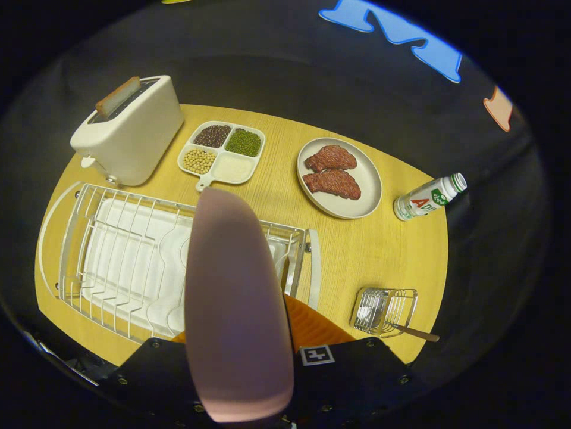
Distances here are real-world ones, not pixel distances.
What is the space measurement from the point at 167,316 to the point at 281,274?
8.06 inches

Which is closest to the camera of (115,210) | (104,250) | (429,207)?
(104,250)

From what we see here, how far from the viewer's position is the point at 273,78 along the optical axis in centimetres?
34.2

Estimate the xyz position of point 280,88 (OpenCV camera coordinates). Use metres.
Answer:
(-0.002, -0.341, 0.370)

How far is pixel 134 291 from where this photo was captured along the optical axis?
224 millimetres

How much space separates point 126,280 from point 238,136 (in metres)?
0.377

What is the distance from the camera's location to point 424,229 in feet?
1.386

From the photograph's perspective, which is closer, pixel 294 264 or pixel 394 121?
pixel 294 264

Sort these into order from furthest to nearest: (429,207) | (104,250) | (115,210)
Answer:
(429,207) > (115,210) > (104,250)

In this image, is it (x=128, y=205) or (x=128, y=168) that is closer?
(x=128, y=168)

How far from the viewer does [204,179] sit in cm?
31.1

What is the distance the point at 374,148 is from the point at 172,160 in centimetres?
51.8

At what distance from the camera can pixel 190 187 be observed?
0.317 meters

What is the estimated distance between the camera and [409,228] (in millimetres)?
409

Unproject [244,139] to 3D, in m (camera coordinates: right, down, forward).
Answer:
(-0.080, -0.175, 0.364)

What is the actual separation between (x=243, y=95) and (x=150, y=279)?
0.494 m

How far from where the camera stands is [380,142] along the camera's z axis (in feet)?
1.580

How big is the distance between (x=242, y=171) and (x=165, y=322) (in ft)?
1.093

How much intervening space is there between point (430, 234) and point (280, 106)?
0.548 metres

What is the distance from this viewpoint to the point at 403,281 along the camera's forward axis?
0.359 metres

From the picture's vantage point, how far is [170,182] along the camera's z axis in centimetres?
31.1

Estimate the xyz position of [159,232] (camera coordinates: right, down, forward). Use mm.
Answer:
(-204, 31, 269)

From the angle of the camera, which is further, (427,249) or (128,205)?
(427,249)
